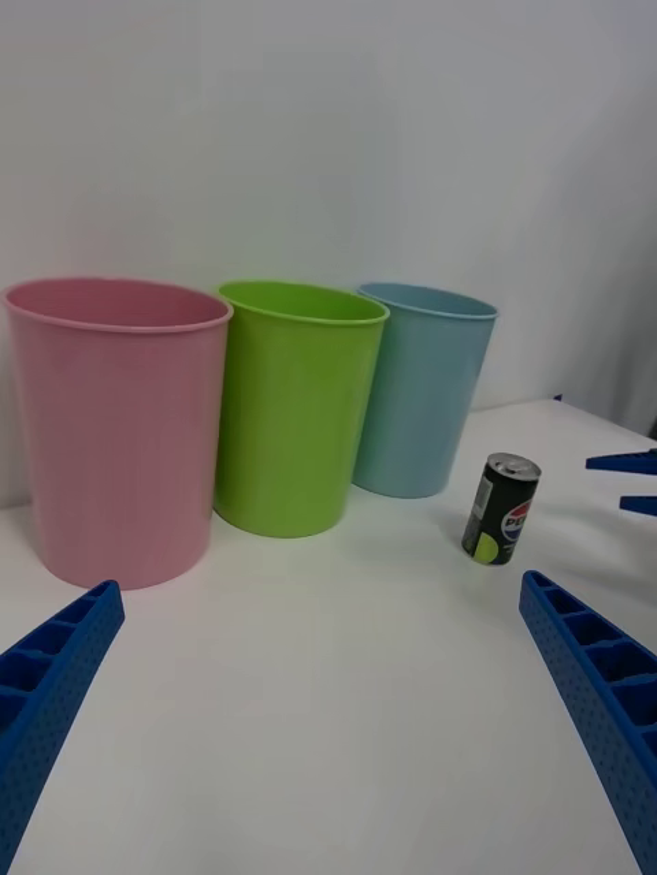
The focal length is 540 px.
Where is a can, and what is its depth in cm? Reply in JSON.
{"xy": [505, 494], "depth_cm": 49.0}
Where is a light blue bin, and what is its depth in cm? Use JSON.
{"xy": [431, 357], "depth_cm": 55.4}
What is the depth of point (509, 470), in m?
0.490
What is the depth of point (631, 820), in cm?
9.1
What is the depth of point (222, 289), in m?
0.526
